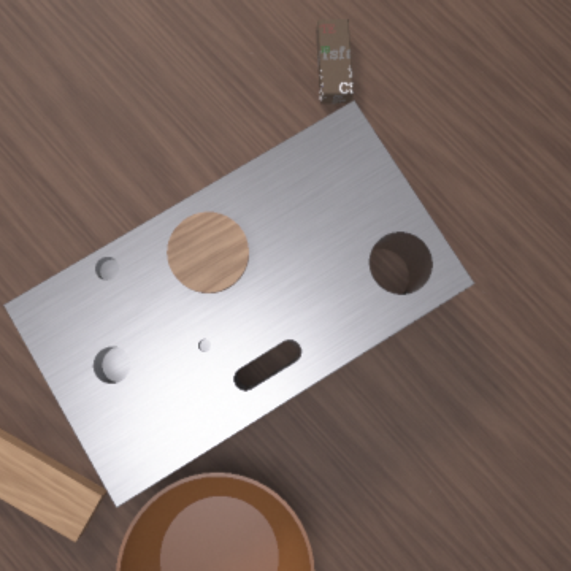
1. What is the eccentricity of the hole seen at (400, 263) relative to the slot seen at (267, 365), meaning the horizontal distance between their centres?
9.0 cm
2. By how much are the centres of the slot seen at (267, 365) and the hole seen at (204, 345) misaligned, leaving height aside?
3.5 cm
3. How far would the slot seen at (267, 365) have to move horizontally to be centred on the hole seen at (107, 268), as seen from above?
9.9 cm
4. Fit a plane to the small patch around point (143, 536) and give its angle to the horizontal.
55 degrees
